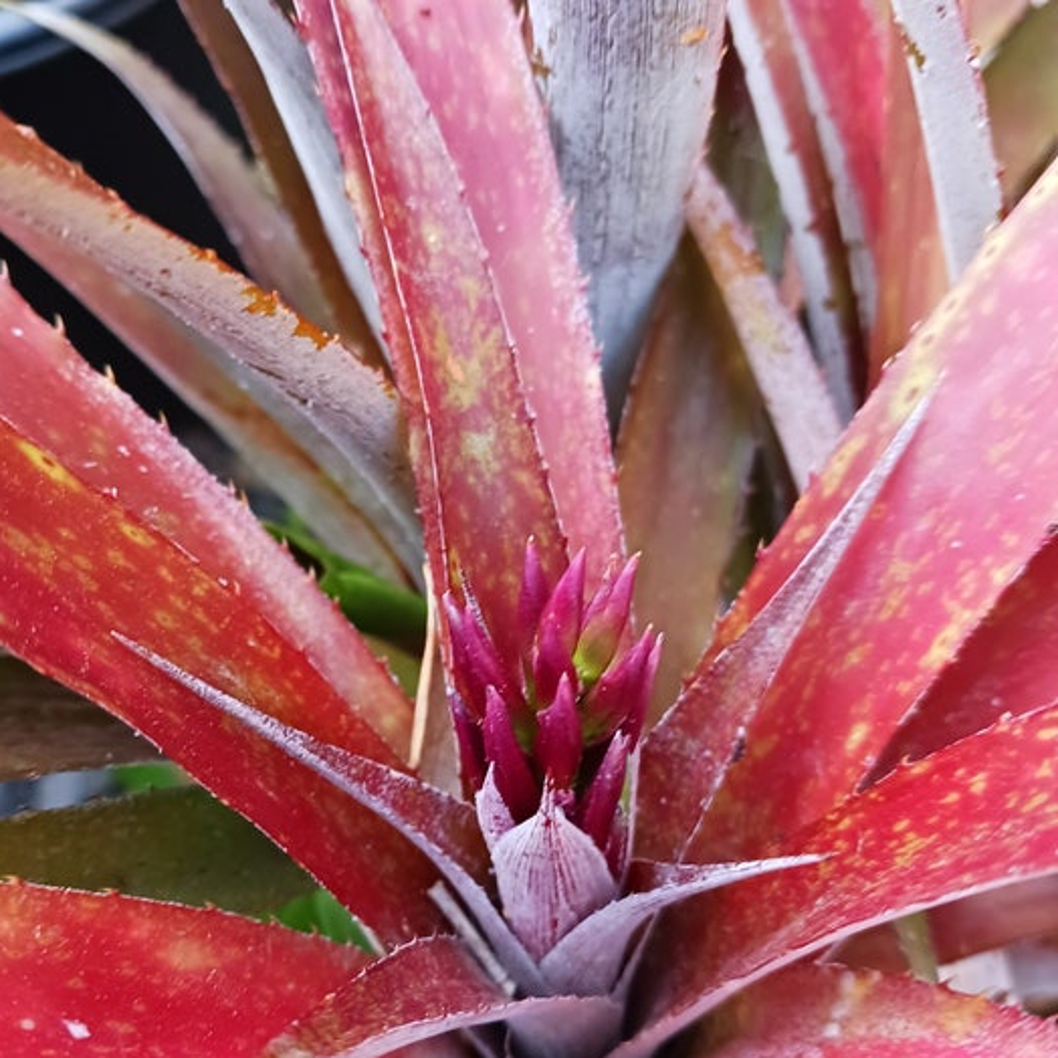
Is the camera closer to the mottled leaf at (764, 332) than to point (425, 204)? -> no
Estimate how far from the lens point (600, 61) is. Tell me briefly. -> The camera depth at point (600, 61) is 46.6 cm.
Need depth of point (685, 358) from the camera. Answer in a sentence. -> The distance between the camera and point (685, 358) comes out to 53.3 cm.
